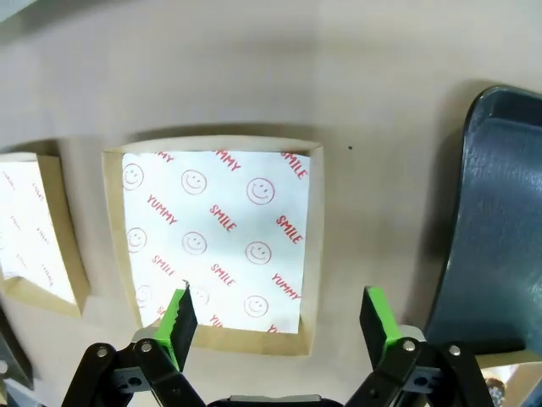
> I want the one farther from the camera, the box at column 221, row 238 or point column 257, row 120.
box at column 221, row 238
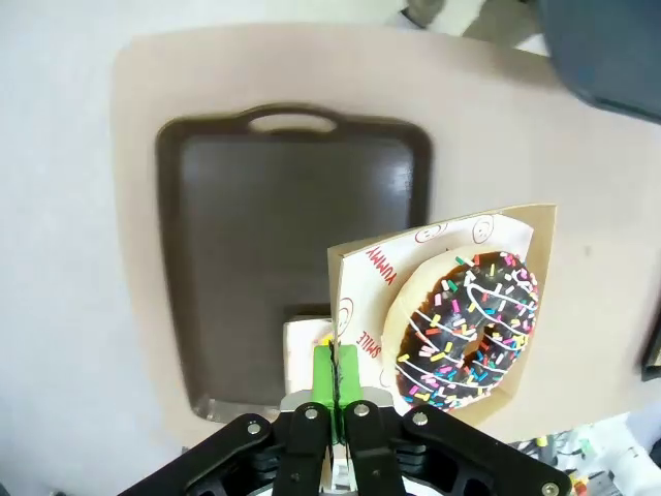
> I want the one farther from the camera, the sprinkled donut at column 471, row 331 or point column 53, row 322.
point column 53, row 322
